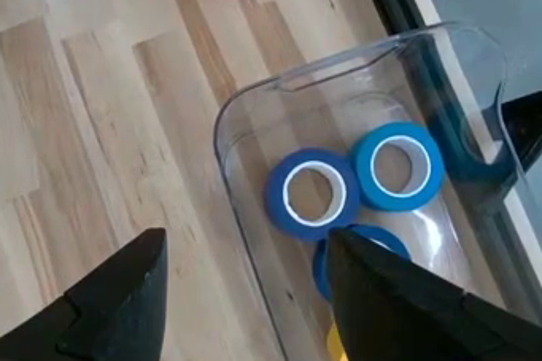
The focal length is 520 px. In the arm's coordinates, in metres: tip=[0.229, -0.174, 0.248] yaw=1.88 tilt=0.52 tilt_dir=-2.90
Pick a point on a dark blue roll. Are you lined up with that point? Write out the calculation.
Dark blue roll: pixel (310, 159)
Spot straight below the gripper: (206, 243)
Offset right in the picture ~ 0.069 m
Offset up in the picture ~ 0.056 m
Picture right, in the arm's axes = (cos(yaw), sin(yaw)) = (cos(1.88), sin(1.88)) = (-0.304, 0.953)
Picture up, in the arm's axes = (-sin(yaw), cos(yaw)) = (-0.953, -0.304)
Move = offset right * picture right + offset up * picture up = 0.069 * (-0.304, 0.953) + 0.056 * (-0.953, -0.304) = (-0.074, 0.049) m
New position = tip + move = (0.229, -0.174) + (-0.074, 0.049) = (0.155, -0.125) m
Length of the move = sqrt((-0.074)**2 + 0.049**2) = 0.089 m
Lined up (within 0.02 m)? 0.089 >= 0.02, so no
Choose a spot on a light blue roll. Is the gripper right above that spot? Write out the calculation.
Light blue roll: pixel (406, 135)
Spot straight below the gripper: (206, 243)
Offset right in the picture ~ 0.136 m
Offset up in the picture ~ 0.073 m
Picture right, in the arm's axes = (cos(yaw), sin(yaw)) = (cos(1.88), sin(1.88)) = (-0.304, 0.953)
Picture up, in the arm's axes = (-sin(yaw), cos(yaw)) = (-0.953, -0.304)
Move = offset right * picture right + offset up * picture up = 0.136 * (-0.304, 0.953) + 0.073 * (-0.953, -0.304) = (-0.111, 0.107) m
New position = tip + move = (0.229, -0.174) + (-0.111, 0.107) = (0.118, -0.067) m
Length of the move = sqrt((-0.111)**2 + 0.107**2) = 0.154 m
Lined up (within 0.02 m)? 0.154 >= 0.02, so no
